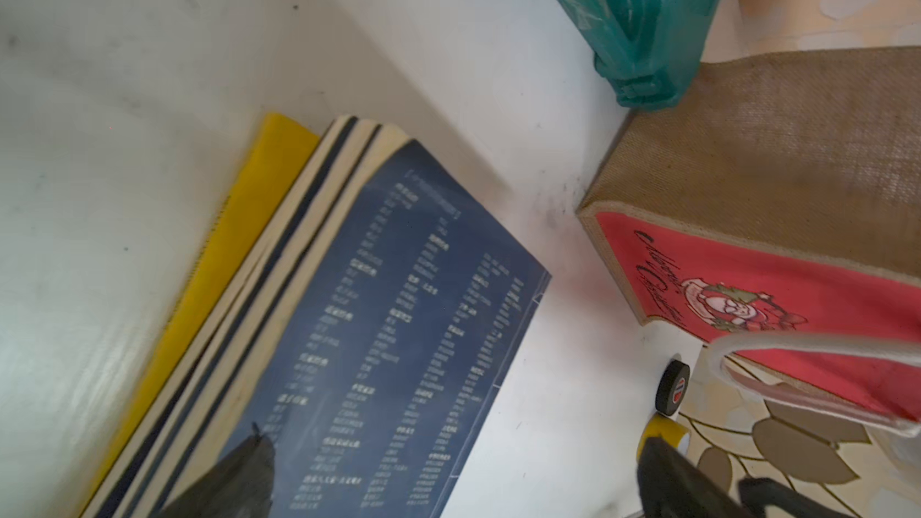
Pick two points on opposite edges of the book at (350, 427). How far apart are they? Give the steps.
Physical size ≈ 13.5 cm
Opposite edges: (199, 332), (450, 490)
Apparent size = √((450 - 199)² + (490 - 332)²) = 297 px
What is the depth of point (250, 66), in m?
0.15
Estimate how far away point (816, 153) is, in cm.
26.8
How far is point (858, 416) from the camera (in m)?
0.30
